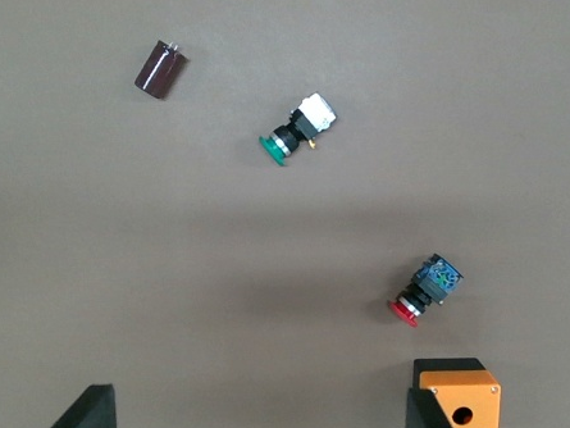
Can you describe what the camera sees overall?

Three small electrical parts lie spread out on a plain surface: a dark brown cylinder with metal terminals, a push button with a green head, and a push button with a red head. Parts of the gripper show at the bottom edge, dark on the left and black and orange on the right.

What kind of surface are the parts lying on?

A plain, flat grey-beige surface

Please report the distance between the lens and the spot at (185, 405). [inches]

23.0 in

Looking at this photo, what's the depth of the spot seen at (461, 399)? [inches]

20.0 in

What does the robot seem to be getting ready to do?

Pick up small electrical parts

